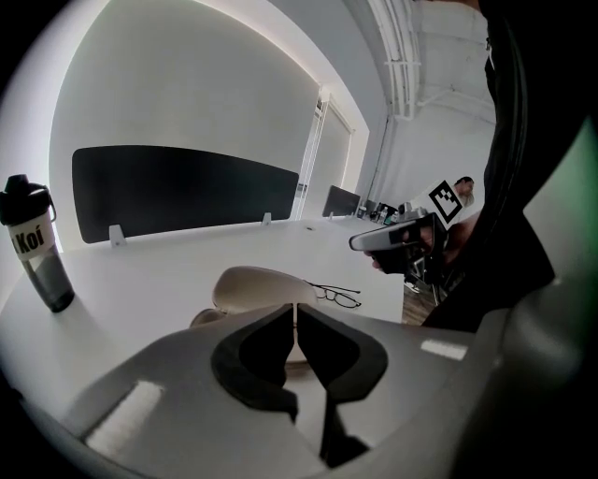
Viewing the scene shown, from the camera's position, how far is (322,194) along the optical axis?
1315 mm

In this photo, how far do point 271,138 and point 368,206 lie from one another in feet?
5.641

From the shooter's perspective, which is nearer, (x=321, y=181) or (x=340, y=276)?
(x=340, y=276)

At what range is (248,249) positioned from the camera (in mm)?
392

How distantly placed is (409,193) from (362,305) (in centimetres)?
292.3

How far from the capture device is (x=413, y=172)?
6.793ft

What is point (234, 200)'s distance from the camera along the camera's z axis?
0.462 meters

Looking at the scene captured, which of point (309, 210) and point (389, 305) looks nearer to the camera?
point (389, 305)

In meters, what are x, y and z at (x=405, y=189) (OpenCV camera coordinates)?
(2.068, -0.925, 2.207)

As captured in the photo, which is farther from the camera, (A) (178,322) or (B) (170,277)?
(B) (170,277)

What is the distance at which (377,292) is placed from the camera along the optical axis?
0.339m

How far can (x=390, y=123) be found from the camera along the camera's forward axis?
6.389ft

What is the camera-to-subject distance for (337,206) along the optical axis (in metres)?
1.101

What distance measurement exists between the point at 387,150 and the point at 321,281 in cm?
302.0

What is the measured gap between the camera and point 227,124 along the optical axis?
1.515 ft

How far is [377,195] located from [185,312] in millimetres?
3096

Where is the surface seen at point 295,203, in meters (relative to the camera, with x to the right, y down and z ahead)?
(-0.008, -0.270, 1.075)

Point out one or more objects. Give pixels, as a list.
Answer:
- case (254, 285)
